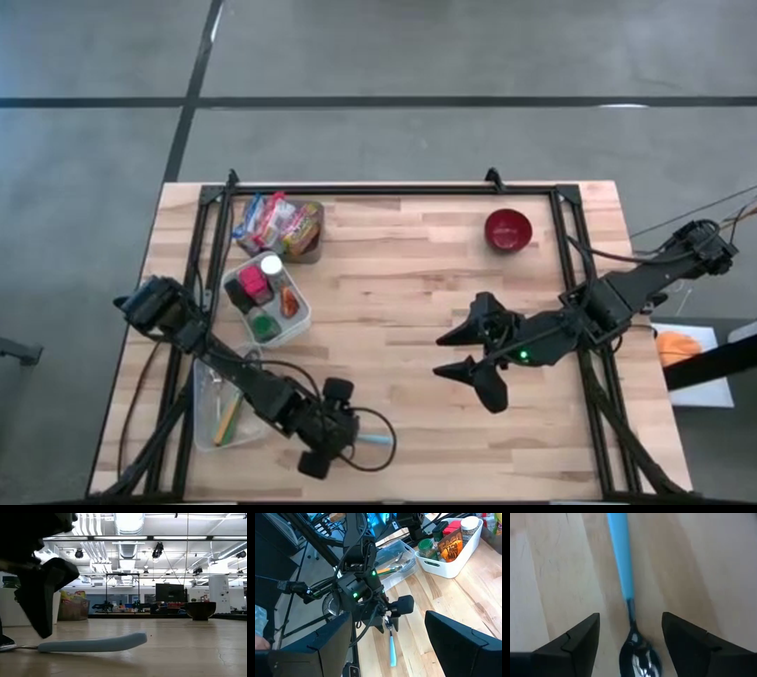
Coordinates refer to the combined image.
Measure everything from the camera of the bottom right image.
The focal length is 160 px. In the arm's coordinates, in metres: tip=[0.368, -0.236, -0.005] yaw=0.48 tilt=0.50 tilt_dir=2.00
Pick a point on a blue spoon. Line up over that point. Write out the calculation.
Blue spoon: at (640, 657)
Going straight down, the gripper lands at: (630, 618)
Offset right in the picture: about 0.006 m
Offset up in the picture: about -0.027 m
Picture right, in the arm's axes = (cos(yaw), sin(yaw)) = (cos(0.48), sin(0.48)) = (0.887, 0.462)
Picture up, in the arm's axes = (-sin(yaw), cos(yaw)) = (-0.462, 0.887)
Move = offset right * picture right + offset up * picture up = 0.006 * (0.887, 0.462) + (-0.027) * (-0.462, 0.887) = (0.018, -0.021) m
Goal = tip + move = (0.368, -0.236) + (0.018, -0.021) = (0.386, -0.257) m
Length of the move = sqrt(0.018^2 + (-0.021)^2) = 0.028 m
Lined up already (within 0.02 m)? 0.028 >= 0.02, so no
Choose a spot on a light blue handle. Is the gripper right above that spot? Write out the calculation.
Light blue handle: at (618, 551)
Going straight down, the gripper lands at: (630, 618)
Offset right in the picture: about -0.009 m
Offset up in the picture: about 0.048 m
Picture right, in the arm's axes = (cos(yaw), sin(yaw)) = (cos(0.48), sin(0.48)) = (0.887, 0.462)
Picture up, in the arm's axes = (-sin(yaw), cos(yaw)) = (-0.462, 0.887)
Move = offset right * picture right + offset up * picture up = -0.009 * (0.887, 0.462) + 0.048 * (-0.462, 0.887) = (-0.030, 0.038) m
Goal = tip + move = (0.368, -0.236) + (-0.030, 0.038) = (0.338, -0.198) m
Length of the move = sqrt((-0.030)^2 + 0.038^2) = 0.048 m
Lined up (within 0.02 m)? 0.048 >= 0.02, so no
